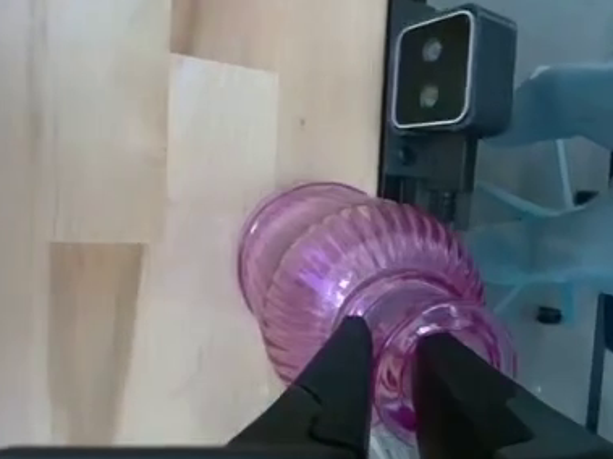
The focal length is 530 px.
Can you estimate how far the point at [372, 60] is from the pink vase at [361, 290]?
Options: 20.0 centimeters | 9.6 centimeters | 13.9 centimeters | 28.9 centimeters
13.9 centimeters
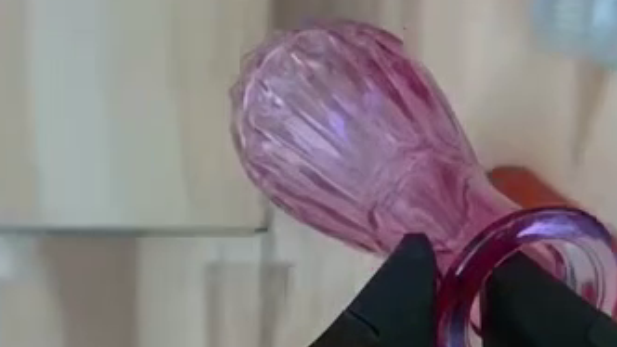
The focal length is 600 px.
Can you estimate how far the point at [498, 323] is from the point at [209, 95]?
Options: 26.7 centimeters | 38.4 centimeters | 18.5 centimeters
18.5 centimeters
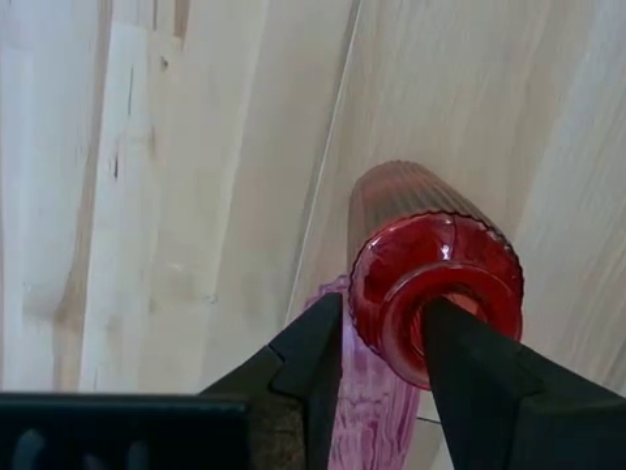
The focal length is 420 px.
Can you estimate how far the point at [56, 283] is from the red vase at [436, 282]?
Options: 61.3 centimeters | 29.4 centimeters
29.4 centimeters
